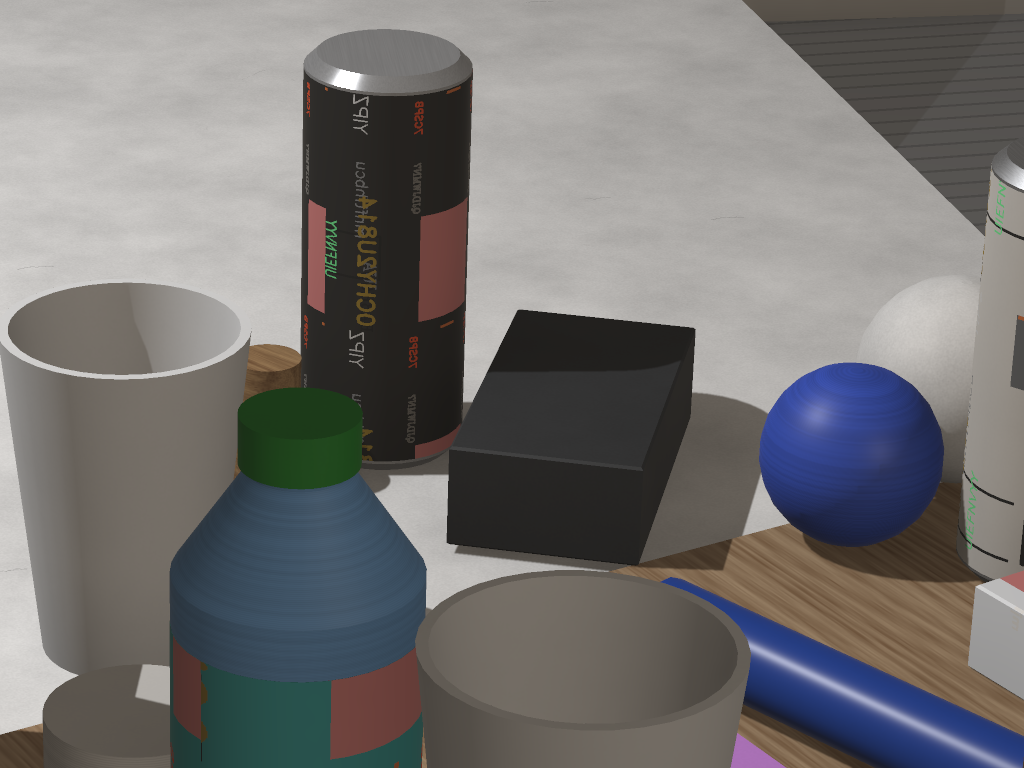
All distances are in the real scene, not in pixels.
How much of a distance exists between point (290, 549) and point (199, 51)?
2.304 feet

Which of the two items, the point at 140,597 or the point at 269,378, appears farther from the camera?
the point at 269,378

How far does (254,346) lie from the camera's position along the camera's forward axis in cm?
114.8

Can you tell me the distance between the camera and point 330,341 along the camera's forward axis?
1151 mm

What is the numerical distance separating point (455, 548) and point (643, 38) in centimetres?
49.9

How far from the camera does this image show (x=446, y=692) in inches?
31.84

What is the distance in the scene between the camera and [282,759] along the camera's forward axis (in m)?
0.872

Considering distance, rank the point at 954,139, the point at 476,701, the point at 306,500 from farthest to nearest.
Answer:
the point at 954,139, the point at 306,500, the point at 476,701

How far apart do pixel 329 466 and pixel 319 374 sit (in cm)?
30.0

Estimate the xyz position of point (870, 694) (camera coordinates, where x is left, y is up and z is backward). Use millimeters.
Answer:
(-98, -85, -989)

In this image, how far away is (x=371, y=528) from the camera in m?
0.871

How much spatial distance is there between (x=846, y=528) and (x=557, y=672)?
24.9 centimetres

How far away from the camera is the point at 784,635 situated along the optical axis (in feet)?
3.329

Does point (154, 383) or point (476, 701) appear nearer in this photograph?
point (476, 701)

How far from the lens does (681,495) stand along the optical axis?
115.9cm

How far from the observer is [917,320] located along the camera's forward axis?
1.137 m

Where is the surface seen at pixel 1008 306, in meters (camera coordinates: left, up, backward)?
(-0.145, 0.023, -1.062)
